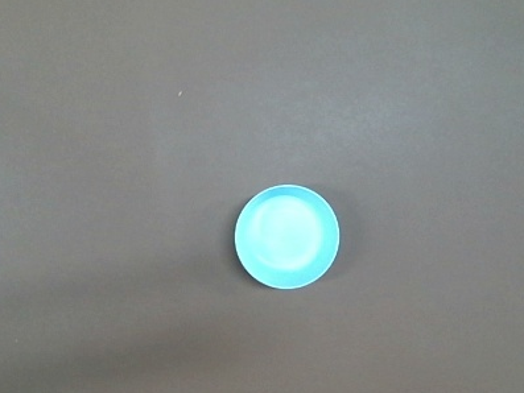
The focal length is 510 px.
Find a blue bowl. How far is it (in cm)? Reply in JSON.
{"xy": [285, 231], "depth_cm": 63.1}
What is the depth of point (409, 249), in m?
0.64
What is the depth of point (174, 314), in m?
0.65
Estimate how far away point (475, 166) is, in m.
0.62
